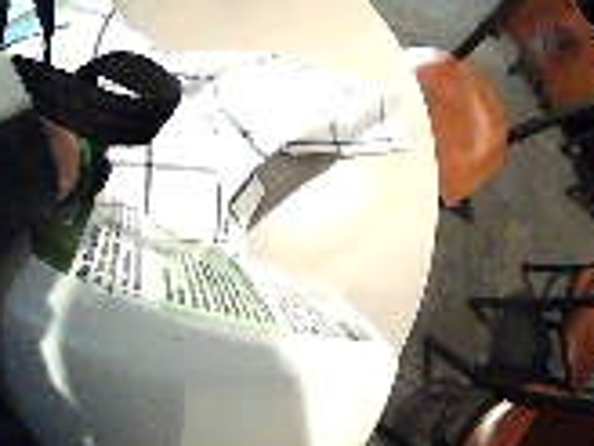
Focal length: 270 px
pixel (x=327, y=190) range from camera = 24.2 cm
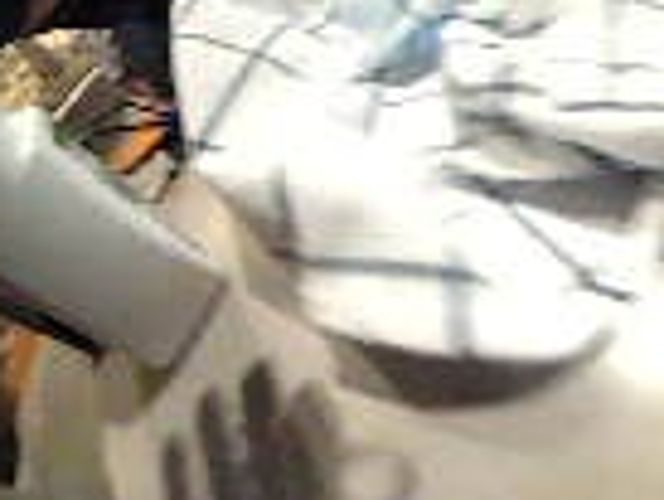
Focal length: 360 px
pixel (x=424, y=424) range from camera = 11.2 cm
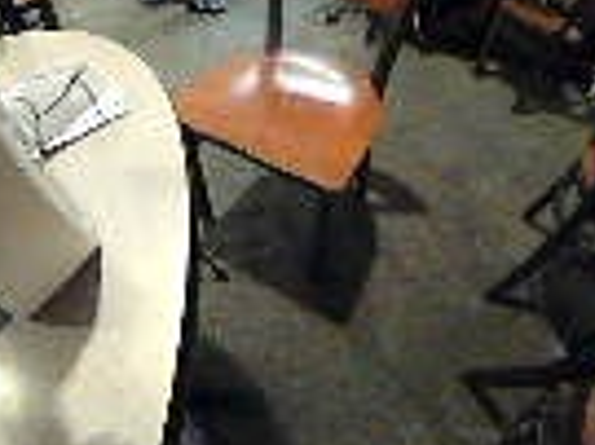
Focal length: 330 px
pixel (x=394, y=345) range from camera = 84.1 cm
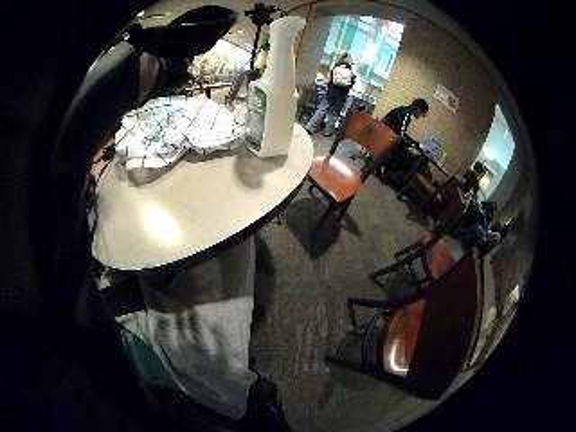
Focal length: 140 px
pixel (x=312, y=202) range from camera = 120.0 cm
